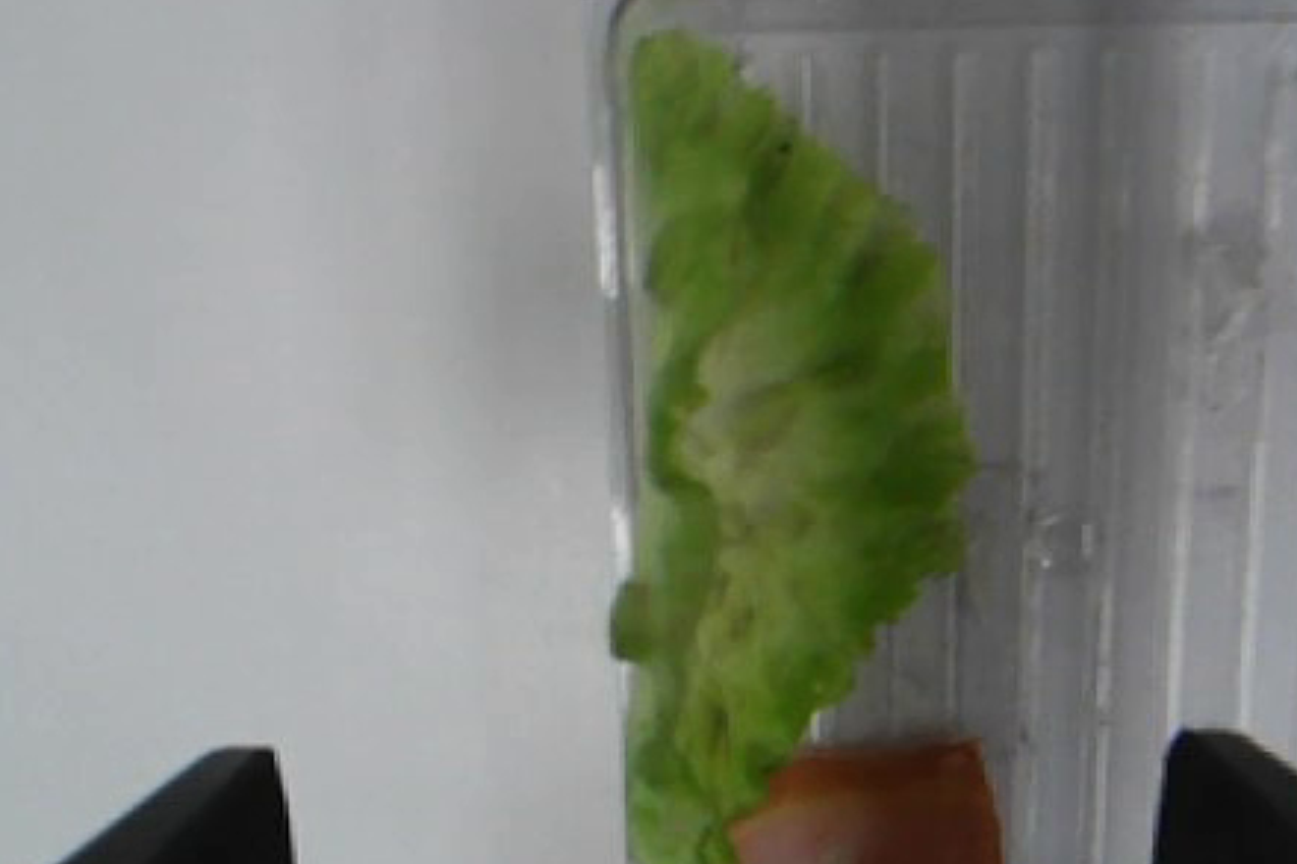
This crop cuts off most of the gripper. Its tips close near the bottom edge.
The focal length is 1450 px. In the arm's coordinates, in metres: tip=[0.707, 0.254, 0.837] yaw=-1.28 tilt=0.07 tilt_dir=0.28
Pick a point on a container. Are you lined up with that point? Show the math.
Container: at (1274, 143)
Going straight down, the gripper lands at: (706, 493)
Offset right in the image: about 0.083 m
Offset up in the image: about 0.050 m
Image right, in the arm's axes = (cos(yaw), sin(yaw)) = (cos(-1.28), sin(-1.28)) = (0.287, -0.958)
Image up, in the arm's axes = (-sin(yaw), cos(yaw)) = (0.958, 0.287)
Move = offset right * image right + offset up * image up = 0.083 * (0.287, -0.958) + 0.050 * (0.958, 0.287) = (0.072, -0.065) m
Target = tip + move = (0.707, 0.254) + (0.072, -0.065) = (0.779, 0.189) m
Distance to move = sqrt(0.072^2 + (-0.065)^2) = 0.097 m
Lined up (within 0.02 m)? 0.097 >= 0.02, so no
